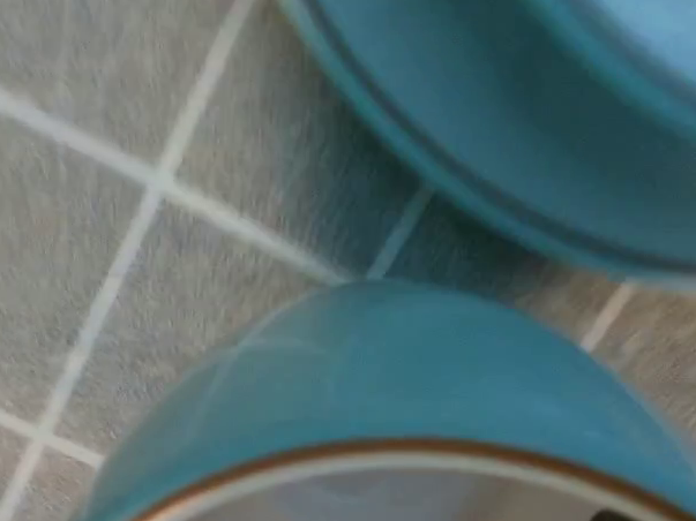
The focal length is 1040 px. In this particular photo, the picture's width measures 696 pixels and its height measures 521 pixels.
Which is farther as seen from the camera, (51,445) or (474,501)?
(51,445)

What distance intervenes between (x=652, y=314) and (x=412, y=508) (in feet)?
0.187

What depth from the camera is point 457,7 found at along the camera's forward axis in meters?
0.142

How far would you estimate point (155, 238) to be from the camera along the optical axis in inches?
6.52

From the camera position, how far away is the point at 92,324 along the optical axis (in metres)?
0.169

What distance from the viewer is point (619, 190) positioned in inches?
6.02

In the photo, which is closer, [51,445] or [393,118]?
[393,118]

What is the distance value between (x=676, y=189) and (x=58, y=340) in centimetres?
9.9

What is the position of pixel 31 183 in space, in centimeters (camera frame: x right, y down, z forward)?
(-4.9, -1.2, 16.1)

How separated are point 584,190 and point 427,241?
2.8 cm

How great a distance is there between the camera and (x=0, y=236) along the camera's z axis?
0.163 metres

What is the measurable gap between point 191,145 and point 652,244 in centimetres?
7.0

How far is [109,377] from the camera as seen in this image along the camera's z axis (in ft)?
0.564

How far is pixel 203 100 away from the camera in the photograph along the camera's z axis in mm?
159

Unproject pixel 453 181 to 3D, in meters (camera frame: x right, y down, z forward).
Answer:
(0.015, -0.011, 0.150)

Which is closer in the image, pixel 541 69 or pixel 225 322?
pixel 541 69

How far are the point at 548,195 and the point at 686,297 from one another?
0.130 ft

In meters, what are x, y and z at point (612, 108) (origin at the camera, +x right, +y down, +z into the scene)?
(0.036, -0.021, 0.149)

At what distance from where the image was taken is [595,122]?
5.89 inches

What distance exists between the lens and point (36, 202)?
0.162 m

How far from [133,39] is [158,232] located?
0.098ft
